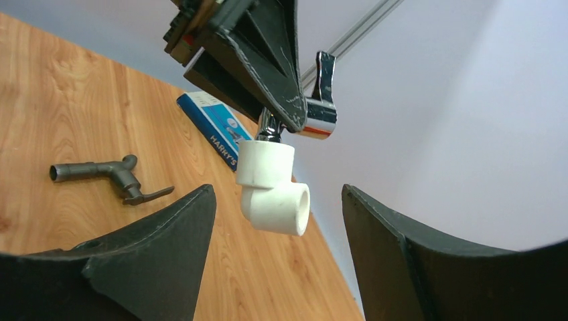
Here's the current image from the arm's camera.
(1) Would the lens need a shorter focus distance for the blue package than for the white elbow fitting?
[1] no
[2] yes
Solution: [1]
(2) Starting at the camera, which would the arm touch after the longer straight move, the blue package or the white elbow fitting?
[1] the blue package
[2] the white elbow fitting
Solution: [1]
